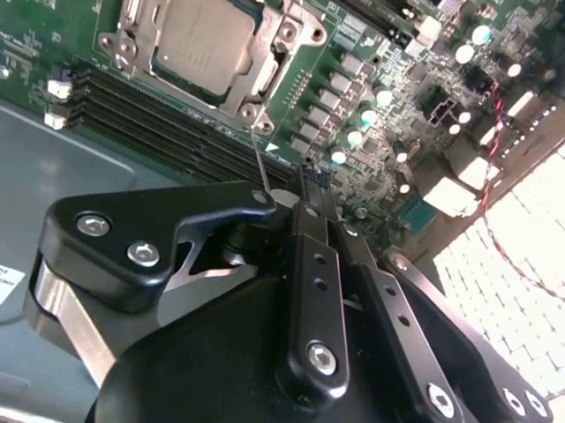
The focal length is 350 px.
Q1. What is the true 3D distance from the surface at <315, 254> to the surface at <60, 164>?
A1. About 6.8 inches

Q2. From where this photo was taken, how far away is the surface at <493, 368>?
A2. About 3.3 inches

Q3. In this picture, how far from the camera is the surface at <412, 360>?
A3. About 2.8 inches

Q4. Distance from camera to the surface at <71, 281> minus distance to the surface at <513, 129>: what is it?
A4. About -4.1 inches

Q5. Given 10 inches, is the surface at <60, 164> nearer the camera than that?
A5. Yes

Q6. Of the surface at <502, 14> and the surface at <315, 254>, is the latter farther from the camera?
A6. No

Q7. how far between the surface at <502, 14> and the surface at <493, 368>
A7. About 6.2 inches

